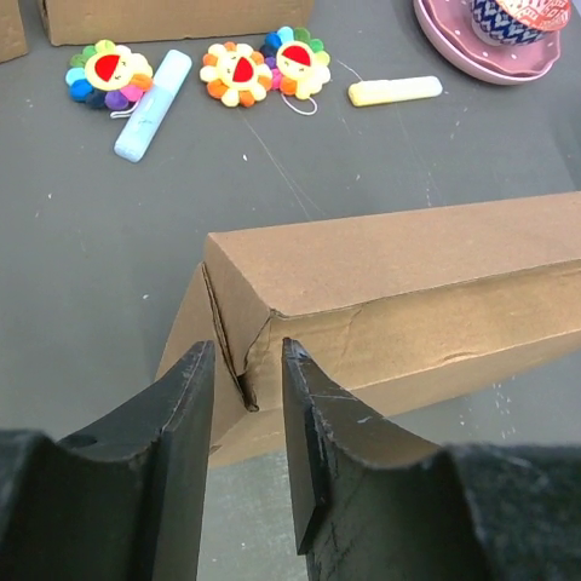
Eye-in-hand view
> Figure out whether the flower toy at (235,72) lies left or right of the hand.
Left
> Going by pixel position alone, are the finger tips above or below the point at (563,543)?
Above
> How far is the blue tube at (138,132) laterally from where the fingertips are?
Left 89 mm
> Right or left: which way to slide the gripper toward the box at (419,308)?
Right
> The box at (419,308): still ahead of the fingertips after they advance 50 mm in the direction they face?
Nope
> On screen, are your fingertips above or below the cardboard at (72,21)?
Below
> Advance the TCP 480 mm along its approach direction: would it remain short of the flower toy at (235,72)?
Nope
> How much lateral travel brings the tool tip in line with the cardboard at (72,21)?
Left 146 mm
